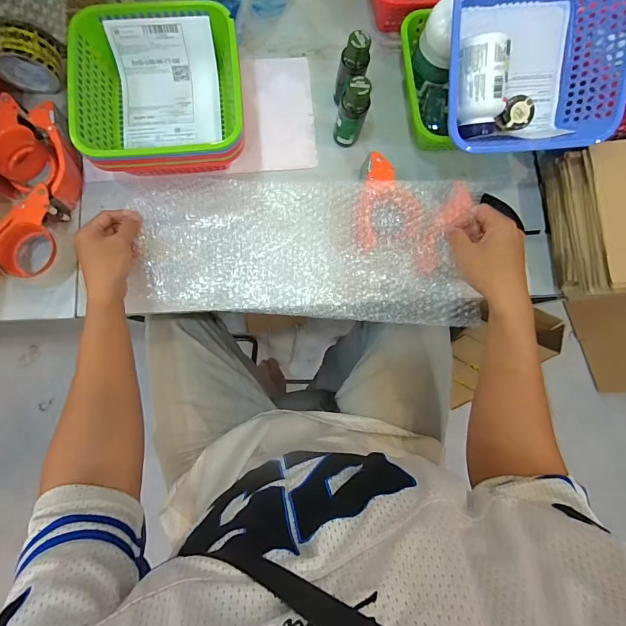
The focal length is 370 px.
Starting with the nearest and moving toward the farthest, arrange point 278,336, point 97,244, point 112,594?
point 112,594, point 97,244, point 278,336

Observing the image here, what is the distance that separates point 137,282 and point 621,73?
0.698m

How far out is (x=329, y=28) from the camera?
2.078 feet

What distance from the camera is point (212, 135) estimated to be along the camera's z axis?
1.825ft

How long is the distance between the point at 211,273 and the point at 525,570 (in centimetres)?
48.4

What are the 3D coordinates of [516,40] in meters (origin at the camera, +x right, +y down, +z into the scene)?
(0.285, -0.383, 0.516)

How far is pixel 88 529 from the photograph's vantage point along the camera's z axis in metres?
0.308

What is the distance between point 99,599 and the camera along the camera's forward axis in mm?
259

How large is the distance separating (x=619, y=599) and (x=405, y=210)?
1.405ft

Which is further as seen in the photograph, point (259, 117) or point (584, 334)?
point (584, 334)

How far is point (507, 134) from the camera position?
21.05 inches

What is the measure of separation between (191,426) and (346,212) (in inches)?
15.44

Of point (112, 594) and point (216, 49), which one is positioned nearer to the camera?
point (112, 594)

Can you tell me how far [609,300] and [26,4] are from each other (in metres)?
1.584

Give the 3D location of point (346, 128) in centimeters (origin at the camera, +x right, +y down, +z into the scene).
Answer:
(5.1, -28.6, 56.5)

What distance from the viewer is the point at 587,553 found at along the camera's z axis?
250 mm

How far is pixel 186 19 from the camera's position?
51.2 centimetres

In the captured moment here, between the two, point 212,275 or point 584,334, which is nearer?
point 212,275

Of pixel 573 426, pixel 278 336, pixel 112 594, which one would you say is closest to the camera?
pixel 112 594

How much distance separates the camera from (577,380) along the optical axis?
56.40 inches

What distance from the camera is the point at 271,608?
0.725 ft

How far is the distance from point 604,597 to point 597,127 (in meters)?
0.525

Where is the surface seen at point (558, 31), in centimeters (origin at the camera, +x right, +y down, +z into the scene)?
(33.9, -39.0, 51.0)
